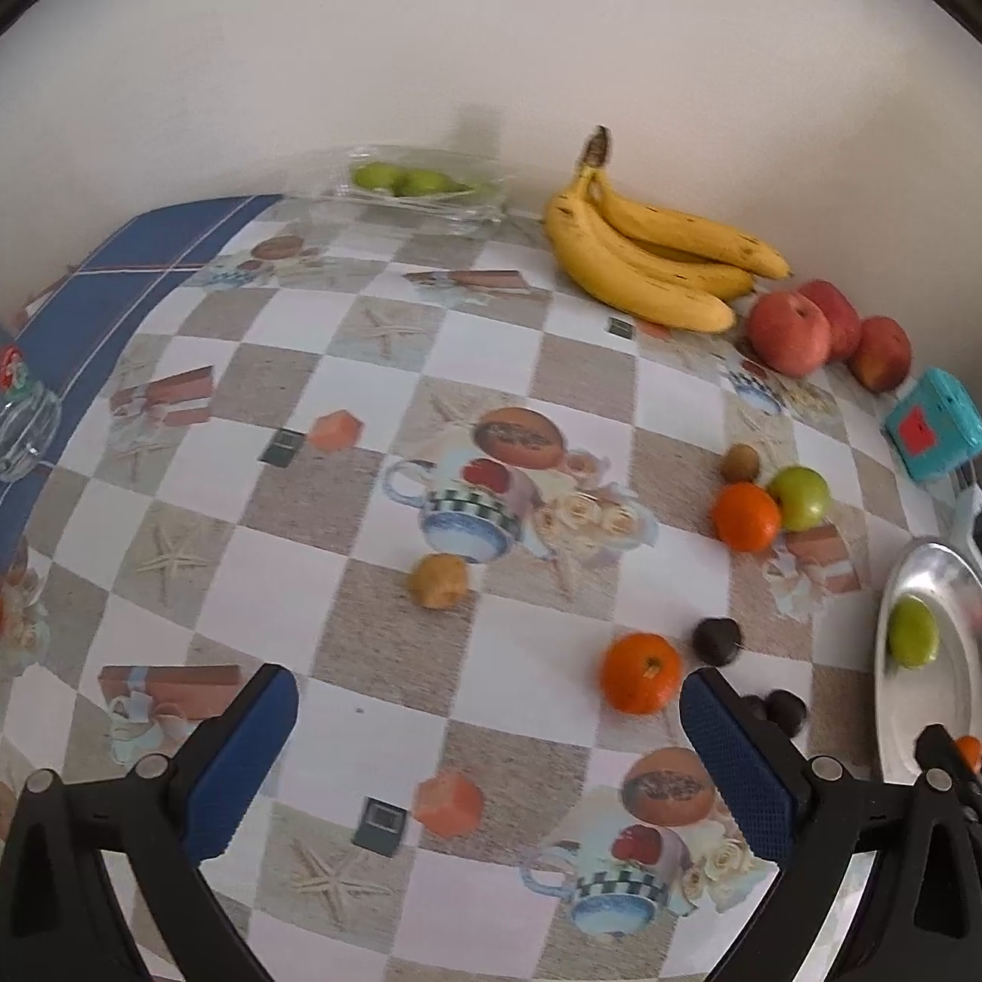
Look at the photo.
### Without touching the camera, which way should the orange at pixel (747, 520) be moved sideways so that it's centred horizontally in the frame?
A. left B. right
A

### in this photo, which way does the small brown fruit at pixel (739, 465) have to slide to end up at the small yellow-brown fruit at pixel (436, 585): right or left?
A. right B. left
B

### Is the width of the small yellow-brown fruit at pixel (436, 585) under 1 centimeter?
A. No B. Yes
A

